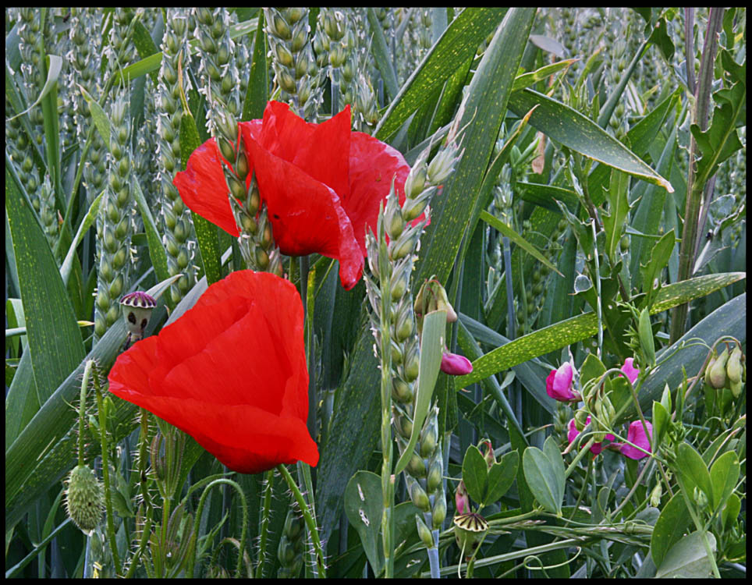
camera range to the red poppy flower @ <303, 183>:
0.326 m.
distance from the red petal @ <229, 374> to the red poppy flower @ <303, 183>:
0.063 m.
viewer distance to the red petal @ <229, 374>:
0.309 m.
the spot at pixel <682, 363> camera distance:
0.435 m.
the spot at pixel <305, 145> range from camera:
0.346 m.
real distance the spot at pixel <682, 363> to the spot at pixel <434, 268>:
0.116 m.
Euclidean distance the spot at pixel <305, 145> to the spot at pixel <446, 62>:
0.110 m.
